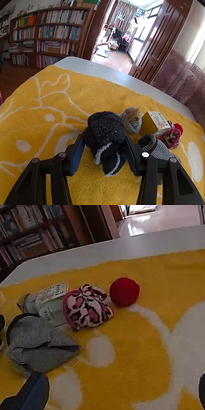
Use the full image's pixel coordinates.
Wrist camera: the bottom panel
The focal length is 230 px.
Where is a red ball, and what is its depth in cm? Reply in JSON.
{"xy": [124, 292], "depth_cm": 29.5}
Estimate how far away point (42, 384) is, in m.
0.106
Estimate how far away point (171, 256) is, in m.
0.387
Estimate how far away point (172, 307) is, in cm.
28.4
